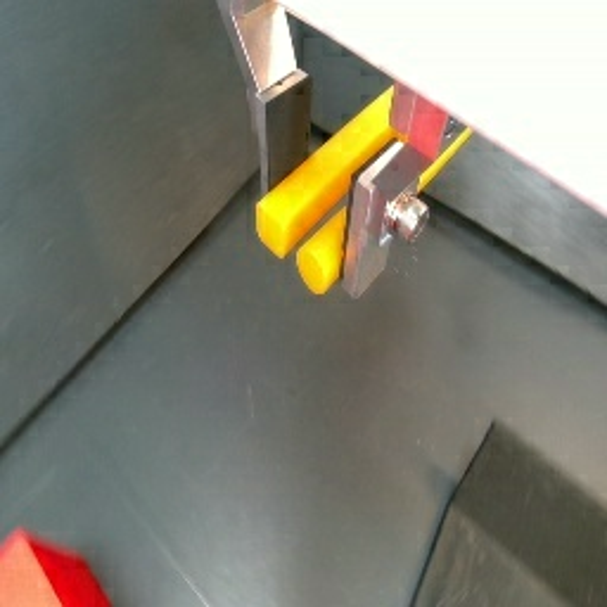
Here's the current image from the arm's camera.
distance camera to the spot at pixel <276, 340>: 24.1 centimetres
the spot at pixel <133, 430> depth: 21.4 centimetres
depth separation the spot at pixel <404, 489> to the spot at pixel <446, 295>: 5.5 centimetres
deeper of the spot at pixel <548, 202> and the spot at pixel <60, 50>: the spot at pixel <548, 202>
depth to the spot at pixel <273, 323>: 24.6 centimetres
